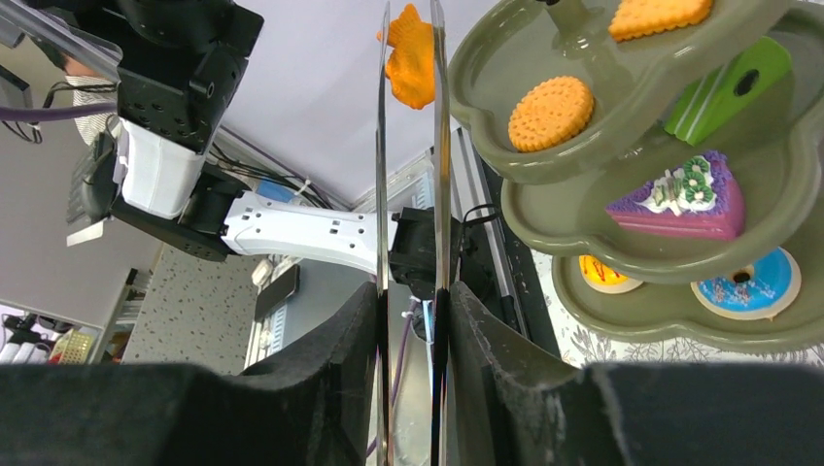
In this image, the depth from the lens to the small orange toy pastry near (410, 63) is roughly 17.2cm.
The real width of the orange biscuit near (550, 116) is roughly 4.7cm.
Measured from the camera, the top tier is 28.0cm away.
